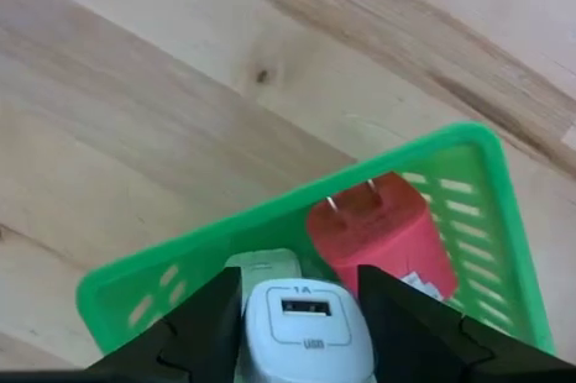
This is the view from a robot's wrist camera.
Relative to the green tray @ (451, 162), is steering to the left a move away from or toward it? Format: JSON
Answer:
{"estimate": "away from"}
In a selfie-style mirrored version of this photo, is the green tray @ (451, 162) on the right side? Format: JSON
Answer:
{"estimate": "no"}
